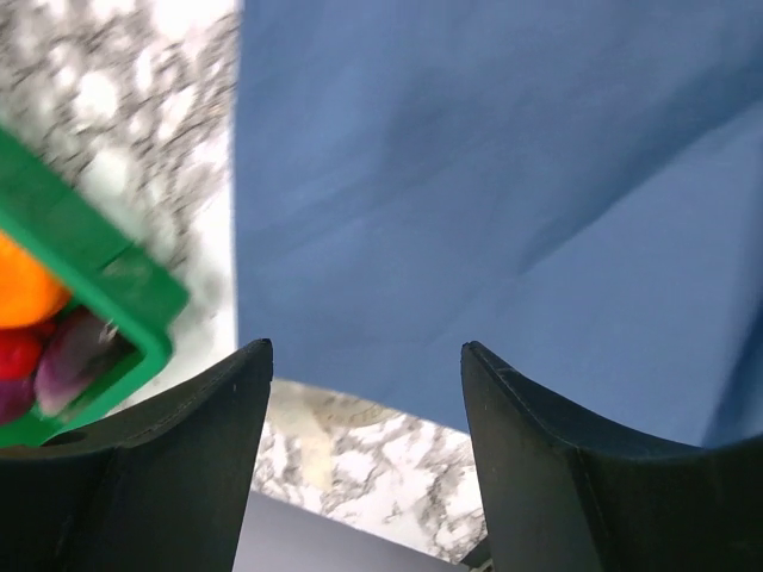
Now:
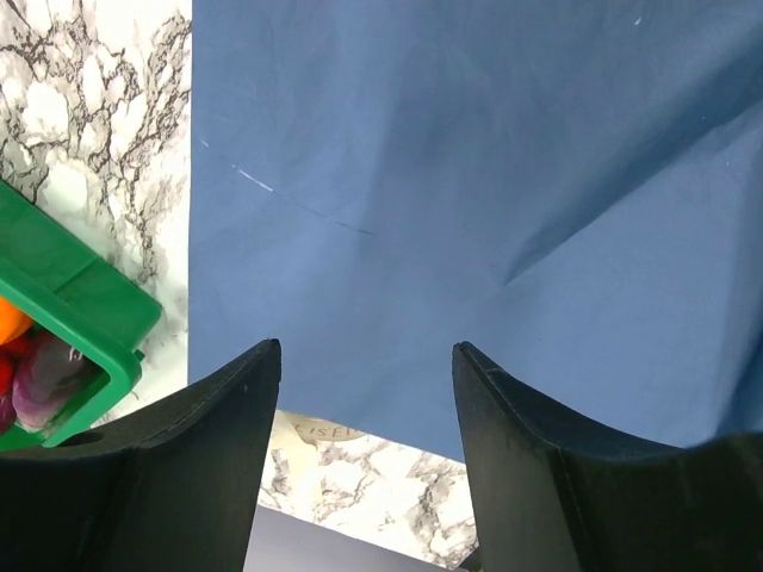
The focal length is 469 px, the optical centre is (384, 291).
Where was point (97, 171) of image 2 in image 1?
[140, 157]
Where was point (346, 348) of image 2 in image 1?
[367, 336]
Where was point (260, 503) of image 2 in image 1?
[269, 495]
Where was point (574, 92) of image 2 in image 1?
[596, 96]
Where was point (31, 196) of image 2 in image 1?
[72, 180]
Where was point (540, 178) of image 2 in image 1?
[562, 175]
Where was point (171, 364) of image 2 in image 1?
[193, 349]
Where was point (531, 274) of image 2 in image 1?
[548, 266]
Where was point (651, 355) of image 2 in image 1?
[658, 347]
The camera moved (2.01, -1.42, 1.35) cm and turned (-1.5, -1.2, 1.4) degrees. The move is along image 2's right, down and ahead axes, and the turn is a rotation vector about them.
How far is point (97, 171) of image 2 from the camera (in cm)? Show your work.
In image 1: (140, 157)
Lens distortion: small
Corrected for the turn = (140, 157) rotated by (1.5, 1.2, -1.4) degrees = (147, 151)
Shift in x = 147 − 97 = 50 px
Pixels from centre = 147 − 384 = -237 px
Depth = (focal length × move right − pixels from centre × move ahead) / shift = (469 × 2.01 − (-237) × 1.35) / 50 = (942.69 − (-319.95)) / 50 = 1262.64 / 50 = 25.3 cm
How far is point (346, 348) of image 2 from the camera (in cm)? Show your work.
In image 1: (367, 336)
Lens distortion: small
Corrected for the turn = (367, 336) rotated by (1.5, 1.2, -1.4) degrees = (378, 324)
Shift in x = 378 − 346 = 32 px
Pixels from centre = 378 − 384 = -6 px
Depth = (focal length × move right − pixels from centre × move ahead) / shift = (469 × 2.01 − (-6) × 1.35) / 32 = (942.69 − (-8.1)) / 32 = 950.79 / 32 = 29.7 cm
